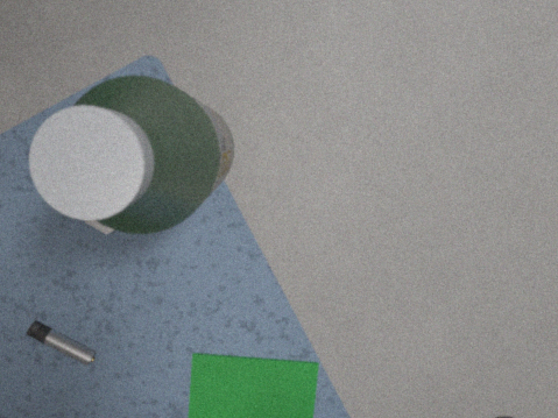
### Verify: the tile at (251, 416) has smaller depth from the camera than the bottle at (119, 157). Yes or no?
No.

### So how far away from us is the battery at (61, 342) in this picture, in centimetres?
About 32.2 cm.

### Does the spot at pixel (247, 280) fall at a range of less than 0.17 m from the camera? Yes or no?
No.

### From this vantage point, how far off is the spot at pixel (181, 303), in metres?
About 0.331 m.

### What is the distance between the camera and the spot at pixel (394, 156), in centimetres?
About 32.3 cm.

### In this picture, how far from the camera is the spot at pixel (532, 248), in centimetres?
About 33.5 cm.

